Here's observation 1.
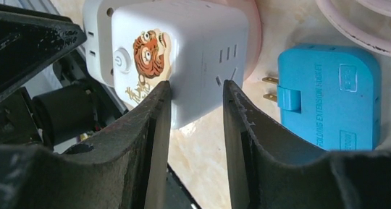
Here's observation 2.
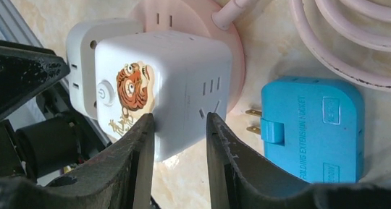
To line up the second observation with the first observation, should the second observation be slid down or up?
up
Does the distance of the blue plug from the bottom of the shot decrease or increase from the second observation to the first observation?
increase
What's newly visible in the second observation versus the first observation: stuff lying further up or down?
up
